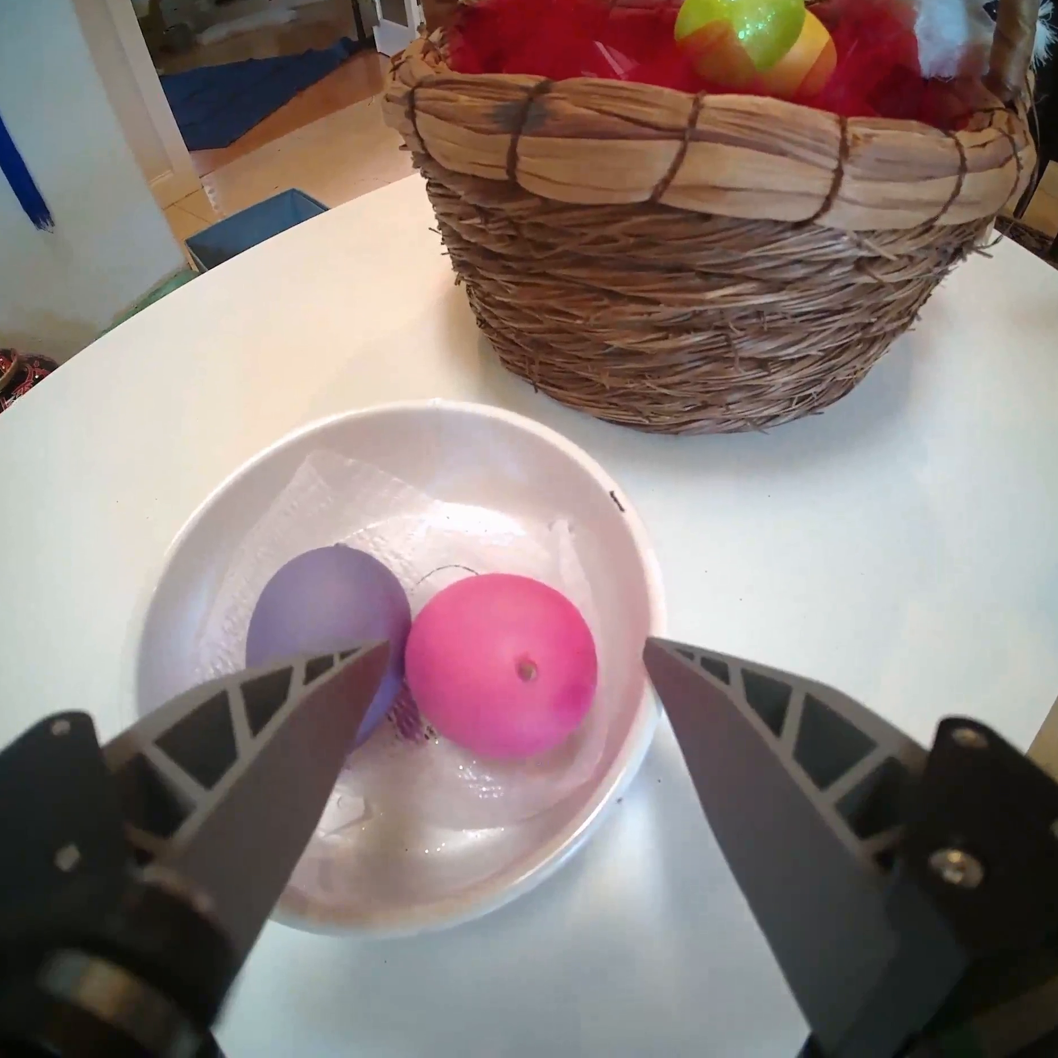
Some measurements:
**If a laser pointer held at the pink egg at (499, 648) put its dot on the orange egg at (808, 64), in which direction across the image was it shining, left or right?**
Right.

**Would you be wrong to say the purple egg at (332, 601) is in neither the centre nor the left of the picture?**
Yes.

**Pushed sideways the short way to the frame's border, which border does the purple egg at (332, 601) hit, left or right?**
Left.

**To check whether a tray fits between them, you run a ruler from the pink egg at (499, 648) toward the orange egg at (808, 64). Which way in the picture does it point, left or right?**
Right.

